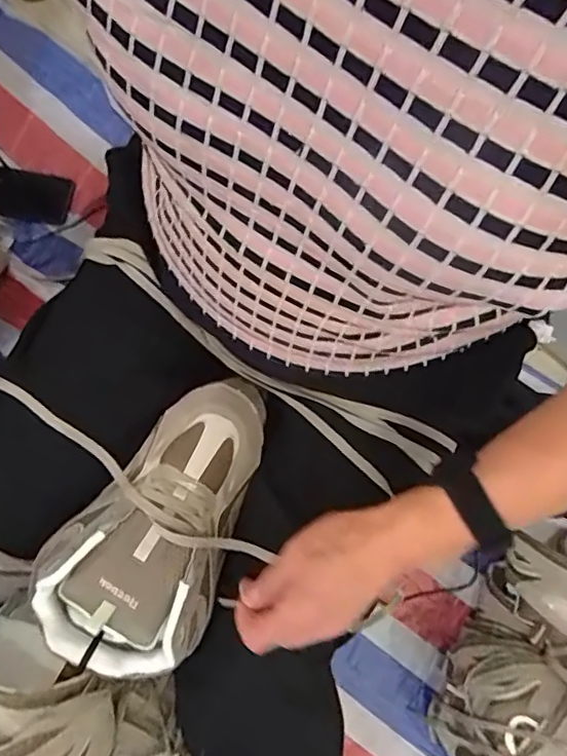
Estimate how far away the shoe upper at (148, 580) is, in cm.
47.3
